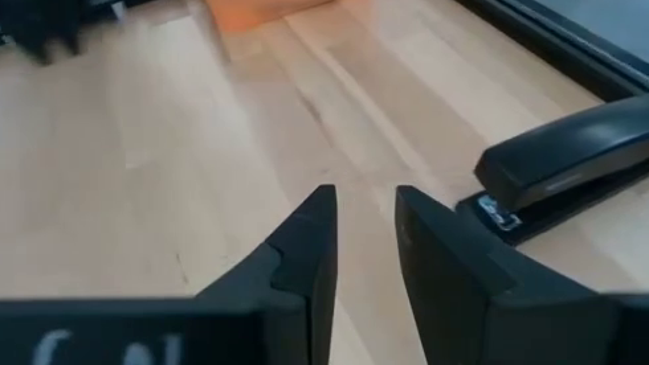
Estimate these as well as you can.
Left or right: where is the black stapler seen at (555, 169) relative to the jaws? right
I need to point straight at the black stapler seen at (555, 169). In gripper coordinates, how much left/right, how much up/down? right: 0.101 metres and down: 0.038 metres
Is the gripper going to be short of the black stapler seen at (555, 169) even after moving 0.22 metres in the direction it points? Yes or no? no
